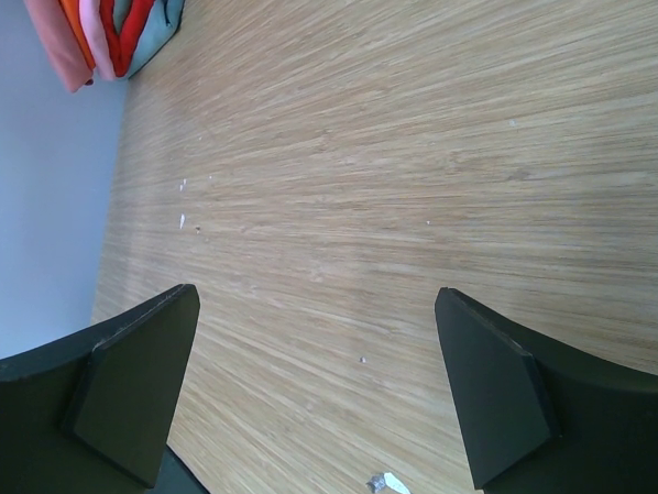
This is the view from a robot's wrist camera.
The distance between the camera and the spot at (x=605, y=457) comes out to 6.3 cm.
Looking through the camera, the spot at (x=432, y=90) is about 22.2 cm away.
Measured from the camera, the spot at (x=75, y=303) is 76.2 cm away.
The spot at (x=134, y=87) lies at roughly 69.3 cm from the camera.
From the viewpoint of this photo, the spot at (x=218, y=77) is 43.6 cm away.
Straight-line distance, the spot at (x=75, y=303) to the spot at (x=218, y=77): 54.7 cm.
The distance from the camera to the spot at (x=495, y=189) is 18.9 cm.
